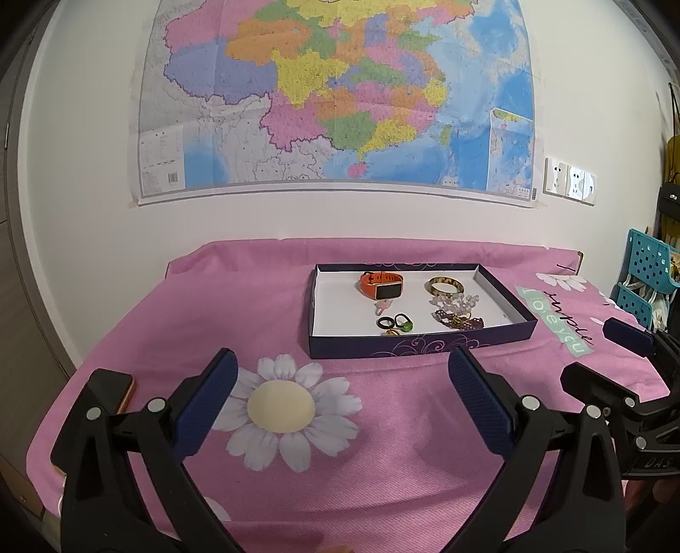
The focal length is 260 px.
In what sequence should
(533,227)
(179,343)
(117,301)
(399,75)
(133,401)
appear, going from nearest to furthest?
(133,401)
(179,343)
(399,75)
(533,227)
(117,301)

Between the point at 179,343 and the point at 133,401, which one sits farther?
the point at 179,343

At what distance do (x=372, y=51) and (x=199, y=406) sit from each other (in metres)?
0.553

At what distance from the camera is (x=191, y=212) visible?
0.483 metres

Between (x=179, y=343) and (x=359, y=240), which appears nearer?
(x=179, y=343)

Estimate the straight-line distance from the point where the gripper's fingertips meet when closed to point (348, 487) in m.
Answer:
0.120

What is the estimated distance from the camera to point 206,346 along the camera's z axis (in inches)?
10.92

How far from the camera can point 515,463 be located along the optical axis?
0.040 m

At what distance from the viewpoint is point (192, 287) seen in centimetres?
40.7

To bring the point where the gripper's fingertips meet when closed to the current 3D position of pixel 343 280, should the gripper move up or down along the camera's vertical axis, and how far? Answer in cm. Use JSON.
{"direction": "up", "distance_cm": 2.5}

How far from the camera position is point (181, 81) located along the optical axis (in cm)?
35.6

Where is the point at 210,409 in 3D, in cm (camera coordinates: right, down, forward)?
(-4.8, 5.0, 7.9)

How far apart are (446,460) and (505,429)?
0.149 m

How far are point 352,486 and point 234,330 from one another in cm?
23.4

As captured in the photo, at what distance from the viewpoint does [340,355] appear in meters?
0.272

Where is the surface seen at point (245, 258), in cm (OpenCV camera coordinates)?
(-19.0, -3.3, 49.5)

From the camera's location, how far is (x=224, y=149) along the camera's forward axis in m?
0.432

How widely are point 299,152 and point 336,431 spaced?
44.3 centimetres

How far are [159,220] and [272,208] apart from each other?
28.3 centimetres

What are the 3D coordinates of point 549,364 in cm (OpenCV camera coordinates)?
(26.1, 11.3, 23.7)

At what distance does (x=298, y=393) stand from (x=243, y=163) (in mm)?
421

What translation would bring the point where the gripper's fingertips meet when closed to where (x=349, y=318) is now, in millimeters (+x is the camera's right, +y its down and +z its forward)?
(10, 22, 211)

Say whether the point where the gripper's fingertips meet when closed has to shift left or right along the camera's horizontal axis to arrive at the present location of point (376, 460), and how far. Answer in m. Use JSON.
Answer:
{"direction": "right", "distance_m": 0.027}

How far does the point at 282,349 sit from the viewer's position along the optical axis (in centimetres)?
28.4

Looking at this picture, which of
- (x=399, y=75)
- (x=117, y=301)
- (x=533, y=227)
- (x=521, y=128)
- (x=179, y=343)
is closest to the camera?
(x=179, y=343)

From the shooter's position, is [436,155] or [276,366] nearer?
[276,366]

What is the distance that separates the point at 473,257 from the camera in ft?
1.672
